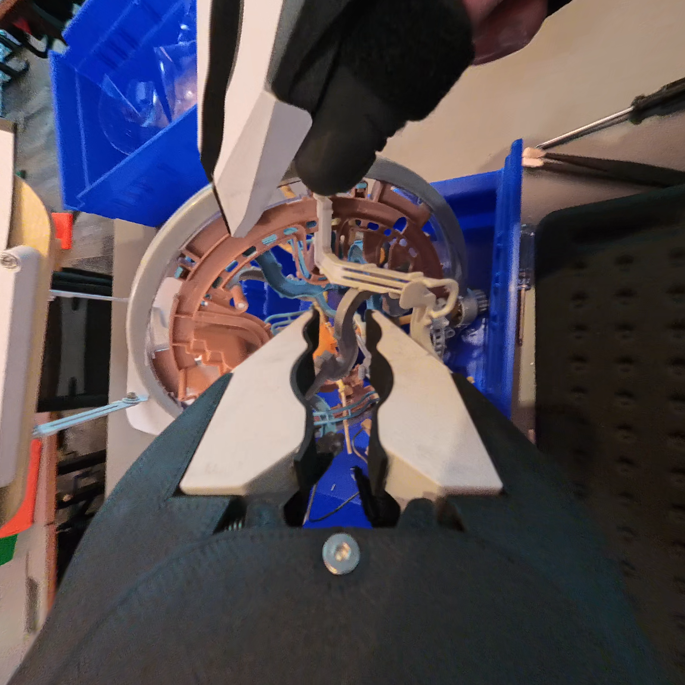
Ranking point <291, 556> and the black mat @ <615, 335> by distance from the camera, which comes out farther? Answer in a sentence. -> Of point <291, 556> and the black mat @ <615, 335>, the one with the larger depth is the black mat @ <615, 335>.
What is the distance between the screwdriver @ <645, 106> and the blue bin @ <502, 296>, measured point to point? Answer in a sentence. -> A string stretched from the screwdriver @ <645, 106> to the blue bin @ <502, 296> would measure 17.6 cm.
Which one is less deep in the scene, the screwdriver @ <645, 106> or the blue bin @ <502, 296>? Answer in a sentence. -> Comparing the screwdriver @ <645, 106> with the blue bin @ <502, 296>, the nearer to the camera is the blue bin.
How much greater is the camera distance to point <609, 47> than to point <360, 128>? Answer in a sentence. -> Measured from the camera, point <609, 47> sits behind point <360, 128> by 12.8 cm.
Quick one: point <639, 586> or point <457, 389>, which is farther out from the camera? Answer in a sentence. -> Given point <457, 389> and point <639, 586>, the farther one from the lens is point <639, 586>.
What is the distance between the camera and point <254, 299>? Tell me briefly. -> Point <254, 299> appears at a camera distance of 28.9 cm.
